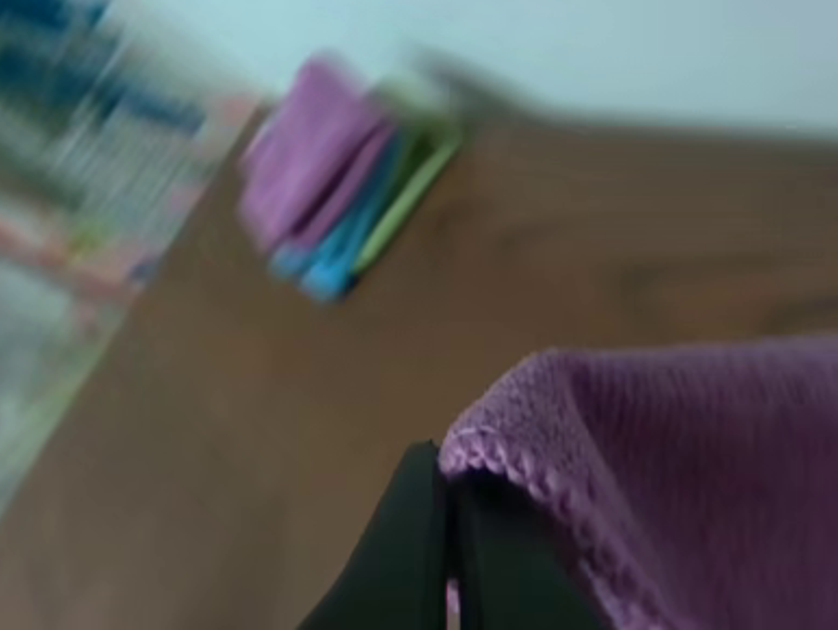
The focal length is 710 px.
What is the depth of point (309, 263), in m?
0.605
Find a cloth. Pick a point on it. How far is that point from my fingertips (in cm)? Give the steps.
Where the fingertips would meet: pixel (441, 494), depth ≈ 9.5 cm
Cloth: pixel (311, 155), depth ≈ 56.9 cm
Ahead = object depth - fingertip depth = 56.9 - 9.5 = 47.4 cm
Right of the fingertips ≈ -10.6 cm
Down from the fingertips ≈ -9.9 cm
Distance = sqrt(ahead^2 + right^2 + down^2) = sqrt(47.4^2 + (-10.6)^2 + (-9.9)^2) = 49.6 cm
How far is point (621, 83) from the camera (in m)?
0.455
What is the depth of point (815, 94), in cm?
35.8
